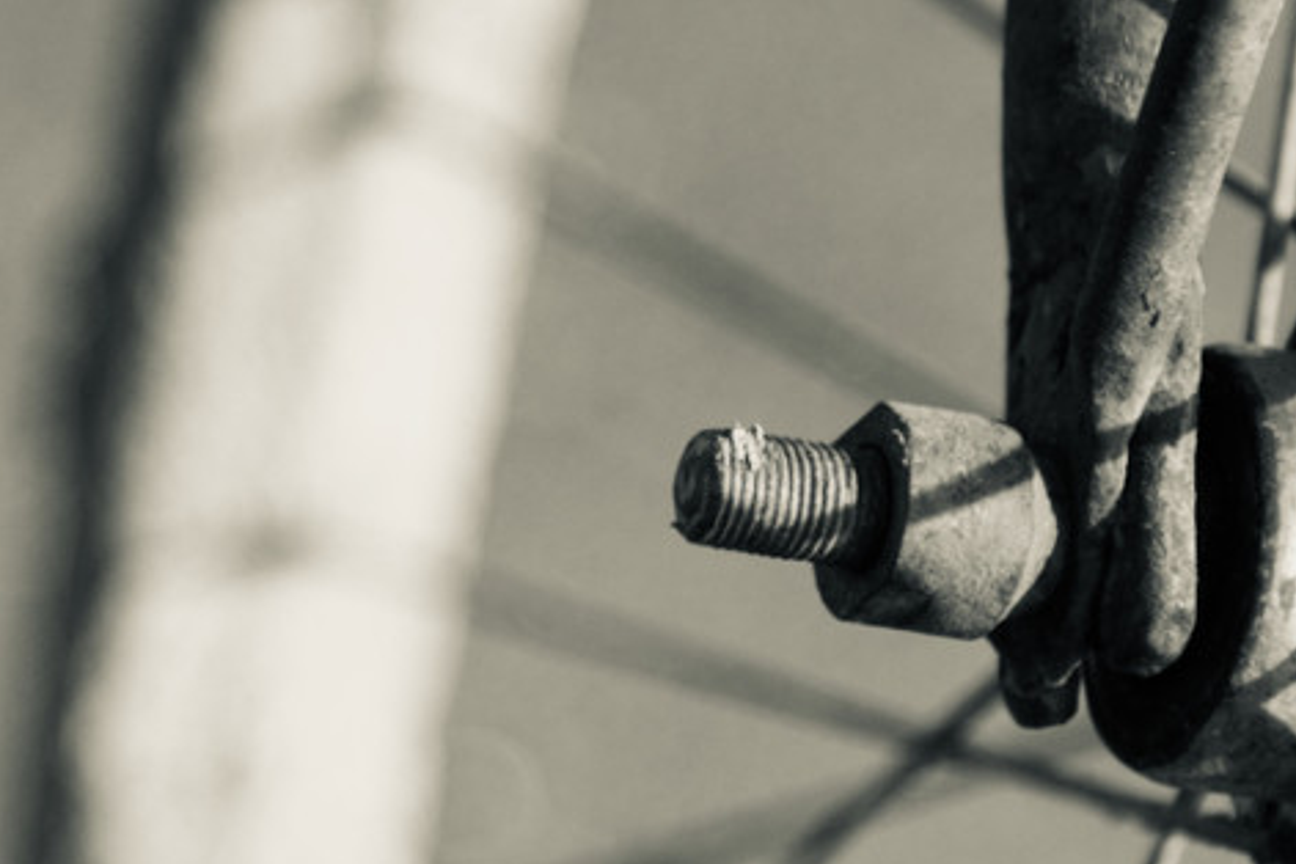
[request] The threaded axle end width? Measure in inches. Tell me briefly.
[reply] The breadth of the threaded axle end is about 0.4 inches.
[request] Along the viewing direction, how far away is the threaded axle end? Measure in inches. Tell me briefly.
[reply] The estimated depth of the threaded axle end from the camera is 10.0 inches.
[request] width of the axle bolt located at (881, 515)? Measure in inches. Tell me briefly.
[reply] Edge to edge, the axle bolt located at (881, 515) spans 0.7 inches.
